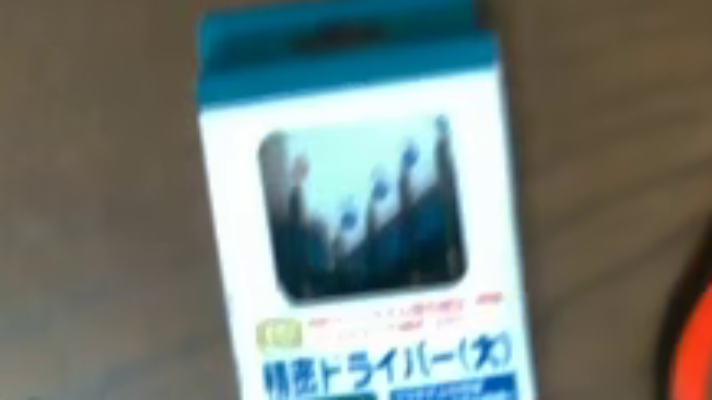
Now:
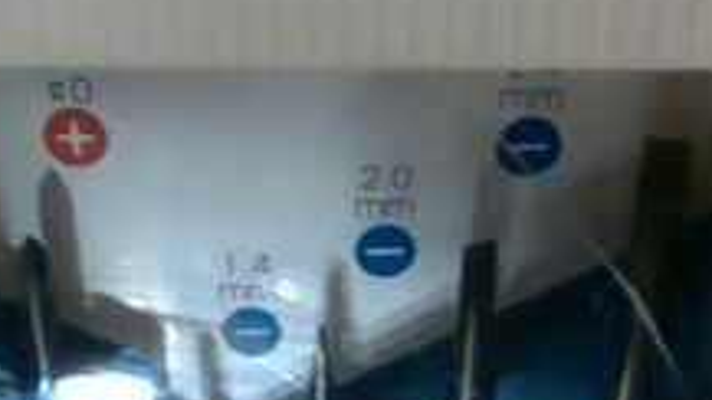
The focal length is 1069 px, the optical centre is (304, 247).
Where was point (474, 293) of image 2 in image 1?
[404, 195]
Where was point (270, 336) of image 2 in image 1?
[354, 219]
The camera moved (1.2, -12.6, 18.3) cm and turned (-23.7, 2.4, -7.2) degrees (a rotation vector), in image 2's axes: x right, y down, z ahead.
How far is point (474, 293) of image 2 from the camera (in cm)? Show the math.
Same point in image 1: (404, 195)
Lens distortion: small
Without the rotation = (404, 195) rotated by (23.7, -2.4, 7.2) degrees = (404, -271)
Shift in y = -271 - 293 = -564 px
Pixels from centre = -271 - 247 = -518 px
Depth = (focal length * move down - pixels from centre * move ahead) / shift = (1069 * (-12.6) - (-518) * 18.3) / (-564) = (-13469.4 - (-9479.4)) / (-564) = -3990 / (-564) = 7.1 cm
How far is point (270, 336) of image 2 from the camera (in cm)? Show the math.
Same point in image 1: (354, 219)
Lens distortion: small
Without the rotation = (354, 219) rotated by (23.7, -2.4, 7.2) degrees = (345, -250)
Shift in y = -250 - 336 = -586 px
Pixels from centre = -250 - 247 = -497 px
Depth = (focal length * move down - pixels from centre * move ahead) / shift = (1069 * (-12.6) - (-497) * 18.3) / (-586) = (-13469.4 - (-9095.1)) / (-586) = -4374.3 / (-586) = 7.5 cm
